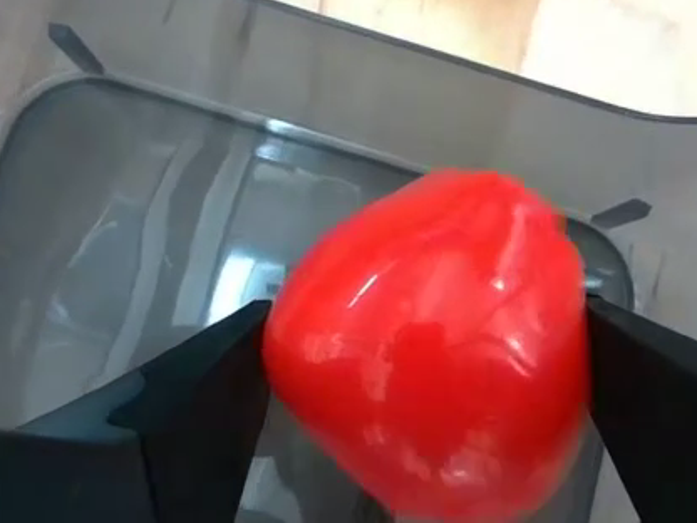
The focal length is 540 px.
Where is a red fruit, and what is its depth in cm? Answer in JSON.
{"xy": [424, 339], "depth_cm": 7.5}
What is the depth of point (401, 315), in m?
0.076
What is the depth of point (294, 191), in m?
0.146
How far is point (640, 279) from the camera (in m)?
0.151
